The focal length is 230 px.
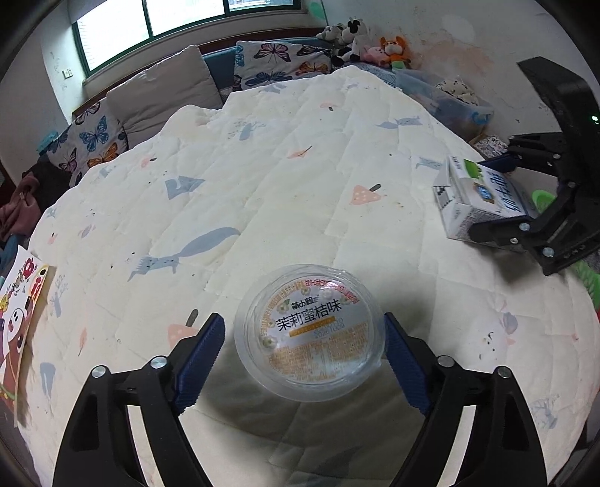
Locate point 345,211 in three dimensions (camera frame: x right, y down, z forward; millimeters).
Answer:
(37, -35, 180)

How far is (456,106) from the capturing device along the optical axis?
582 mm

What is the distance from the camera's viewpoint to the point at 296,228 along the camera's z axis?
0.17 meters

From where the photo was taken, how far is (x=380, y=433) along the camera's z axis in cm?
9.5

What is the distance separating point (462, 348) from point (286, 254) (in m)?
0.14

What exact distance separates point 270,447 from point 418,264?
0.15 m

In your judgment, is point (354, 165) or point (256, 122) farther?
point (256, 122)

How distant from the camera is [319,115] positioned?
27.8 centimetres

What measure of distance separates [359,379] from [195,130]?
0.35 metres

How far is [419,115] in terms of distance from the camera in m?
0.28

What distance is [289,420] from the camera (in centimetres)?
10.4

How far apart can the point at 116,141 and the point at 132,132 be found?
11.5cm

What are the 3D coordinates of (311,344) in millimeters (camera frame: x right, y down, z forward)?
(6, 43, 106)

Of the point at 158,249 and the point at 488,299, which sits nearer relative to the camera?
the point at 488,299

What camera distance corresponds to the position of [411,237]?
0.536 feet

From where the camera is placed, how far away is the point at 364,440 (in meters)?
0.09

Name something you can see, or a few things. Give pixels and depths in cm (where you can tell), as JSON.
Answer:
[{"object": "white quilt", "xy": [262, 180], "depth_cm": 20.6}, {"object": "clear plastic jelly cup", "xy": [311, 333]}, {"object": "grey cushion", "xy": [168, 90], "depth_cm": 85.6}, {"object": "storage bin", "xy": [450, 100], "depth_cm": 58.2}]

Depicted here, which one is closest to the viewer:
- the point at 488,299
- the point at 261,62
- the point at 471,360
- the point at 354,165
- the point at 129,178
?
the point at 471,360
